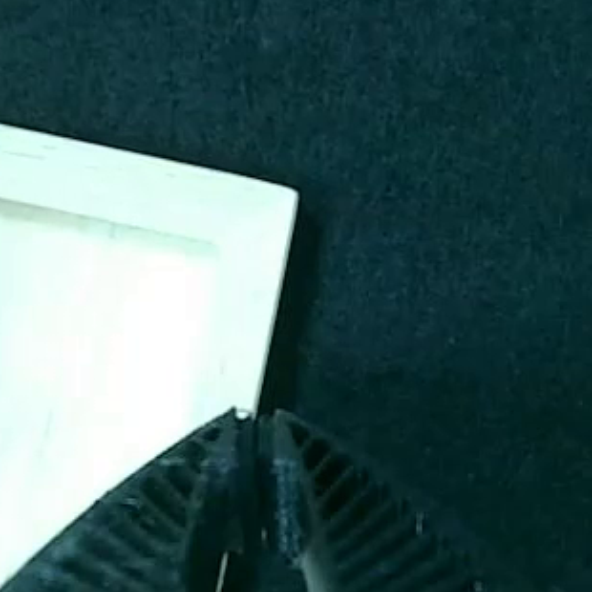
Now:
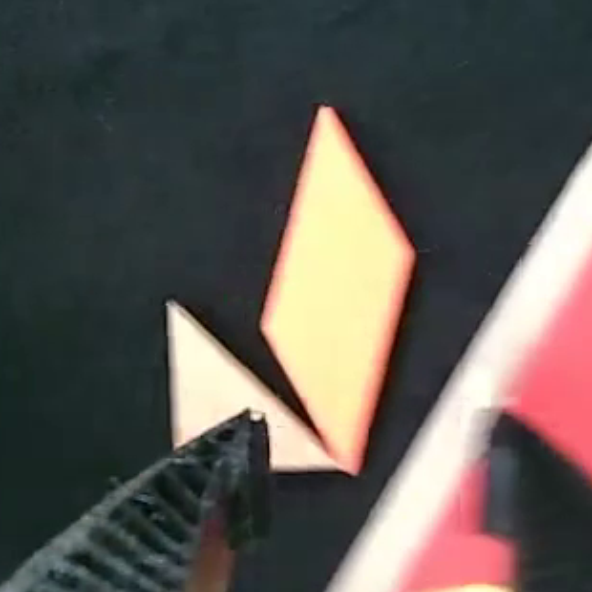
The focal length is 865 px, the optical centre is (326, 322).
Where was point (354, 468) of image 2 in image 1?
out of view
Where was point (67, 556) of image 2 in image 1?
on the gripper
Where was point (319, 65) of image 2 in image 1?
out of view
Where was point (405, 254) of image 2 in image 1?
out of view
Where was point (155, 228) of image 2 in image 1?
out of view
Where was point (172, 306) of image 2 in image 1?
out of view
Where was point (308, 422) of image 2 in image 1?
out of view
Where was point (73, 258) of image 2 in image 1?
out of view
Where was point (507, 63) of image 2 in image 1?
out of view
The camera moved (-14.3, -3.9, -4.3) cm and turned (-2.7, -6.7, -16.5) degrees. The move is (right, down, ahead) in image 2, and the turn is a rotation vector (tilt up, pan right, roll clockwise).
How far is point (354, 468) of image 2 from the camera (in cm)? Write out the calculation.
Match in image 1: out of view, so can't triangulate
Estimated depth ≈ 19.5 cm
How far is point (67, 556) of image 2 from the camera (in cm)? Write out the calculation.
Match in image 1: it moves with the camera, so can't triangulate
Estimated depth ≈ 9.9 cm
